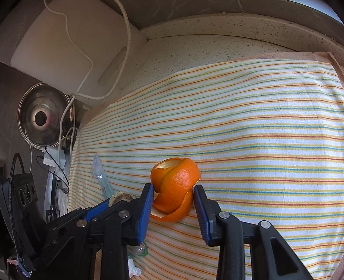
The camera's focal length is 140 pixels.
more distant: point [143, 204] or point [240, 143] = Point [240, 143]
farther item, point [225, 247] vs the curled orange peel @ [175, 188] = The curled orange peel @ [175, 188]
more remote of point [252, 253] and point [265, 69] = Point [265, 69]
